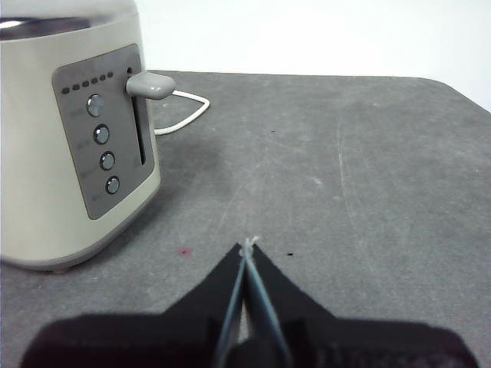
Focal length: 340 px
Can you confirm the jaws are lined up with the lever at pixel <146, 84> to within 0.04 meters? No
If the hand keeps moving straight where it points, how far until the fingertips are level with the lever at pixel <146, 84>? Approx. 13.6 centimeters
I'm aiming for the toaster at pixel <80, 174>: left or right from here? Left
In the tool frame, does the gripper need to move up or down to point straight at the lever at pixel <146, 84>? Up
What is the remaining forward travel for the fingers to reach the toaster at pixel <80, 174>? Approx. 9.8 centimeters
